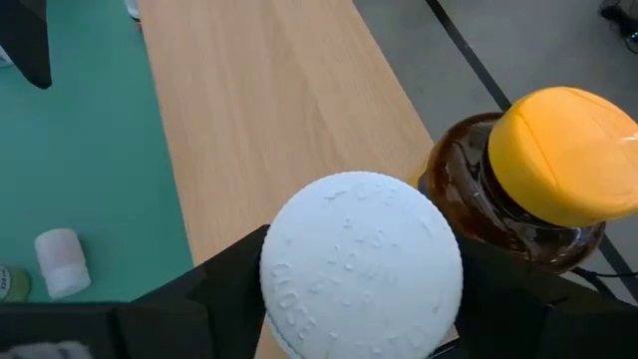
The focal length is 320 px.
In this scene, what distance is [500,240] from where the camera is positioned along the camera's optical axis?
120 millimetres

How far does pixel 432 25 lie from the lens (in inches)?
68.70

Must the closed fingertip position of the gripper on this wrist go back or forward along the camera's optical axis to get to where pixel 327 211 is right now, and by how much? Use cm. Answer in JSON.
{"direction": "back", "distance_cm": 3.0}

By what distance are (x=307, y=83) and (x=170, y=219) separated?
8.59 inches

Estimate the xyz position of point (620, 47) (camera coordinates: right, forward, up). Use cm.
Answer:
(167.9, 179.3, 75.0)

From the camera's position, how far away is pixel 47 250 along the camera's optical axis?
306 millimetres

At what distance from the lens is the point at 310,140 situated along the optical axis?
0.251 meters

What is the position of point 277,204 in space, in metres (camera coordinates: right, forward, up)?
(-0.030, 0.227, -0.017)

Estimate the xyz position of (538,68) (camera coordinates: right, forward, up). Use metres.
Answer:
(1.146, 1.677, 0.593)

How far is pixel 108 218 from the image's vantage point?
13.87 inches

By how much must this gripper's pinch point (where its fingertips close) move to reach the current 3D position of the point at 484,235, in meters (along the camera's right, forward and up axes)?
(0.052, 0.012, -0.002)

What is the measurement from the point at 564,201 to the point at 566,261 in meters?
0.043

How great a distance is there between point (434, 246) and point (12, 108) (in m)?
0.525

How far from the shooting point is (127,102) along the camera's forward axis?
41.3 cm

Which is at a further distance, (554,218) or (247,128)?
(247,128)

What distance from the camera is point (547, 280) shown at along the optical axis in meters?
0.065

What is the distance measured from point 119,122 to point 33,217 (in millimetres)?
139

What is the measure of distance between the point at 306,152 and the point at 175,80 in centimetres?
12.6

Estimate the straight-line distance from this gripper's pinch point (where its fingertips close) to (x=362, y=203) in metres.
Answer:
0.032

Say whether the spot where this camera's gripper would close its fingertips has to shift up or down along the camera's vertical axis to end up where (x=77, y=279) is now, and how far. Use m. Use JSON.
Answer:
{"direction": "down", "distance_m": 0.074}

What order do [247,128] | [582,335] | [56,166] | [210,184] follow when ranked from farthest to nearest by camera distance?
1. [56,166]
2. [247,128]
3. [210,184]
4. [582,335]

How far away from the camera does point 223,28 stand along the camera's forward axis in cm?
29.4

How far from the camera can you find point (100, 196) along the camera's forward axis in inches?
14.21

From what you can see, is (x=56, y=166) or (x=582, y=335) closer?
(x=582, y=335)

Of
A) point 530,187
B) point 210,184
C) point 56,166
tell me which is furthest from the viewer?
point 56,166

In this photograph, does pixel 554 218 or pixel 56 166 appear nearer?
pixel 554 218

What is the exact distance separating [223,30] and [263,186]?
16.1 centimetres
